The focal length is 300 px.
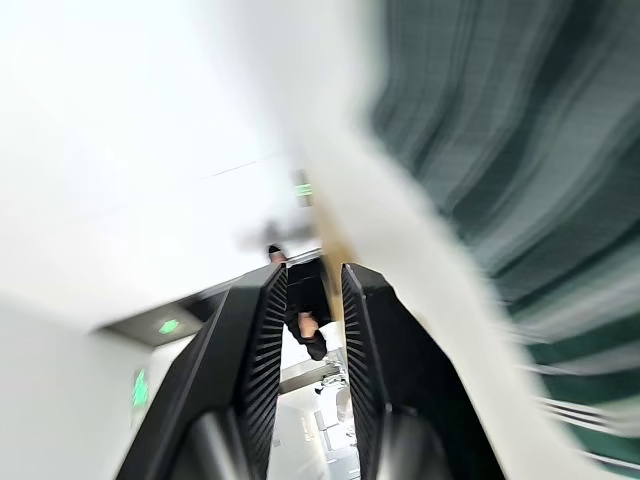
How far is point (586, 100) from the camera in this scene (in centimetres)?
11.5

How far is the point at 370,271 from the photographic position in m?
0.08

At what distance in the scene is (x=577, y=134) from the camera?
12.2 centimetres

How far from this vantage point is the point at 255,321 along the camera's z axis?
64 mm

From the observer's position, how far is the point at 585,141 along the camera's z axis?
0.395 feet

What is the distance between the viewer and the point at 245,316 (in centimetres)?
6.4

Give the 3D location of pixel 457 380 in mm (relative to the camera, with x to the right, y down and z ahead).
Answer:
(26, 24, 58)

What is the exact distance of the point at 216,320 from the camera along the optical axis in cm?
6.3

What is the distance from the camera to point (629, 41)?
0.310ft

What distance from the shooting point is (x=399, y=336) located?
62 mm

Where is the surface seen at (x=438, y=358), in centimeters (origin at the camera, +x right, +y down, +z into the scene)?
(2.3, 2.0, 6.0)

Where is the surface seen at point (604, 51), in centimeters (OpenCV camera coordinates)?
(9.9, -7.2, 10.3)
